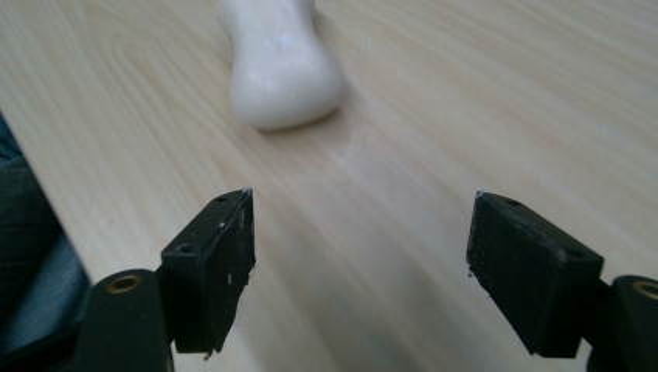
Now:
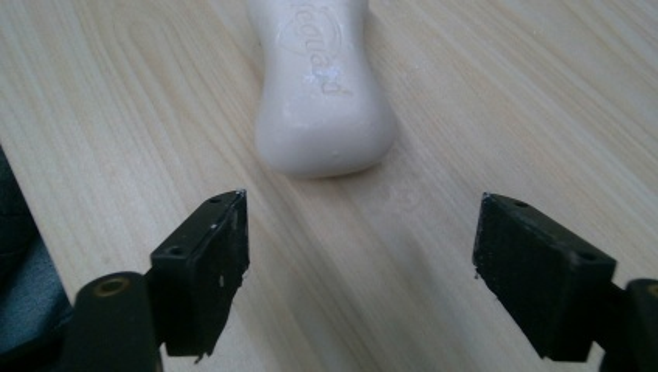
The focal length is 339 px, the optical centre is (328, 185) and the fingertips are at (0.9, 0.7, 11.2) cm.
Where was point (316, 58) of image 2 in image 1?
[271, 31]
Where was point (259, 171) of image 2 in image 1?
[238, 136]
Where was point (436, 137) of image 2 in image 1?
[387, 93]
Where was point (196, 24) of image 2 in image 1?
[179, 39]
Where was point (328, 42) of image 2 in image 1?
[280, 20]
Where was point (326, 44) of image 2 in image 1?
[279, 21]
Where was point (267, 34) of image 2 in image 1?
[233, 25]
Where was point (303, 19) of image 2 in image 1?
[260, 8]
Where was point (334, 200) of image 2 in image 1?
[303, 148]
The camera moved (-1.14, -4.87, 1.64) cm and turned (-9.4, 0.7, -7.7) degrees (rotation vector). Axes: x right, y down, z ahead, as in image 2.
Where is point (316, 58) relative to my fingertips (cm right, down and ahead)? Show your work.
Match in image 1: (271, 31)
Lens distortion: small
Corrected for the turn = (271, 31) rotated by (9.4, -0.7, 7.7) degrees = (288, -50)
Shift in y = -50 - 58 = -108 px
Pixels from centre = -50 - 185 = -235 px
Depth = (focal length * move down - pixels from centre * move ahead) / shift = (339 * (-4.87) - (-235) * 1.64) / (-108) = (-1650.93 - (-385.4)) / (-108) = -1265.53 / (-108) = 11.7 cm
Right of the camera = (x - centre x) * depth / focal length = (316 - 328) * 11.7 / 339 = -0.4 cm
Down from the camera = (y - centre y) * depth / focal length = (58 - 185) * 11.7 / 339 = -4.4 cm
From the fingertips = (right, down, depth) - fingertips = (-0.4, -4.4, 11.7) - (0.9, 0.7, 11.2) = (-1.3, -5.1, 0.5) cm
Would the fingertips close on that exact spot? no
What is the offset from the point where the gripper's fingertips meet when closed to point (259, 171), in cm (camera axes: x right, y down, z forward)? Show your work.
Match in image 1: (238, 136)
Lens distortion: small
Corrected for the turn = (238, 136) rotated by (9.4, -0.7, 7.7) degrees = (241, 65)
Shift in y = 65 - 171 = -106 px
Pixels from centre = 65 - 185 = -120 px
Depth = (focal length * move down - pixels from centre * move ahead) / shift = (339 * (-4.87) - (-120) * 1.64) / (-106) = (-1650.93 - (-196.8)) / (-106) = -1454.13 / (-106) = 13.7 cm
Right of the camera = (x - centre x) * depth / focal length = (259 - 328) * 13.7 / 339 = -2.8 cm
Down from the camera = (y - centre y) * depth / focal length = (171 - 185) * 13.7 / 339 = -0.6 cm
From the fingertips = (right, down, depth) - fingertips = (-2.8, -0.6, 13.7) - (0.9, 0.7, 11.2) = (-3.7, -1.3, 2.5) cm
Would the fingertips close on that exact spot? no
